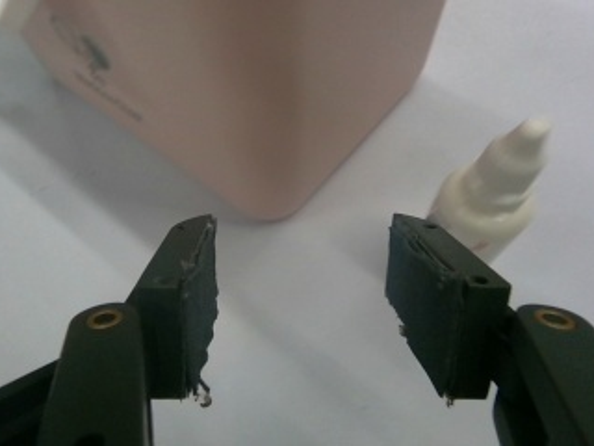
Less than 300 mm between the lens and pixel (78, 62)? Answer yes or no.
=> yes
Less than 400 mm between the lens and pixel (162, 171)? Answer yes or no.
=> yes
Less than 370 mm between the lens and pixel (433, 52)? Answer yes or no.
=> yes
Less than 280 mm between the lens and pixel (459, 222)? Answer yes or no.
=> yes
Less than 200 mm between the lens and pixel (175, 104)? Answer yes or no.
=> yes
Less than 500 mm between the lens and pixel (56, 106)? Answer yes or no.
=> yes
